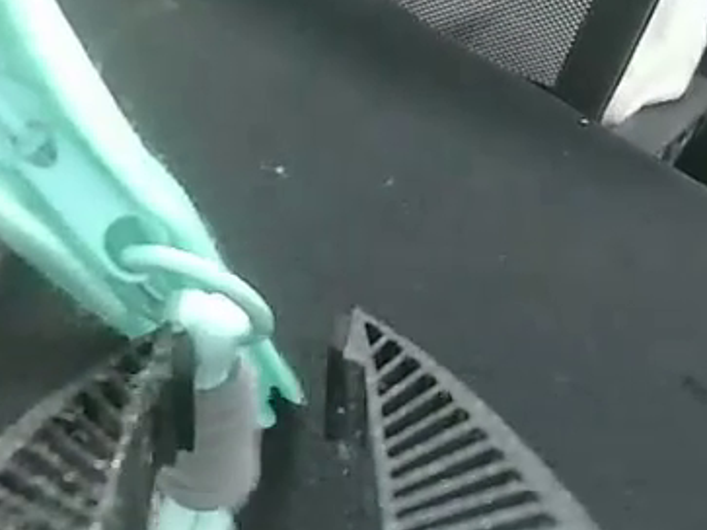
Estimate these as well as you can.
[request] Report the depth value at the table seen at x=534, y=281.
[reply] Approx. 37.3 cm
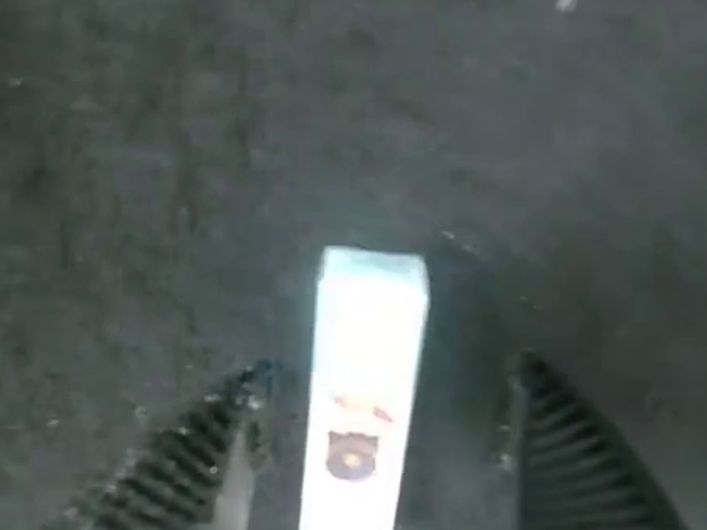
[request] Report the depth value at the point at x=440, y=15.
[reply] Approx. 10.8 cm
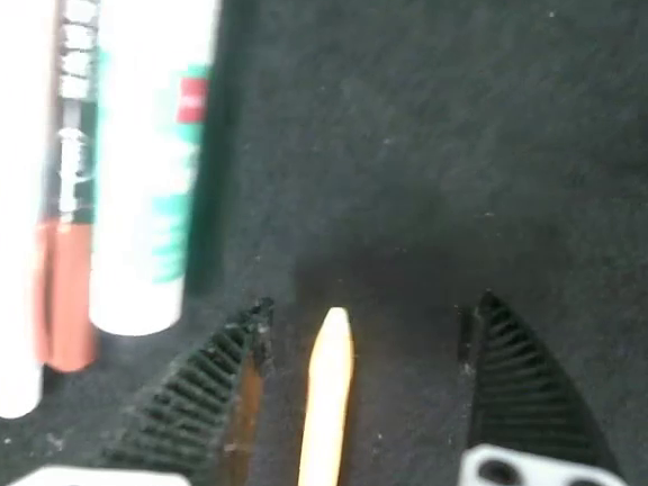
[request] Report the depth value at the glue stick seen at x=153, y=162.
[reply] Approx. 10.2 cm
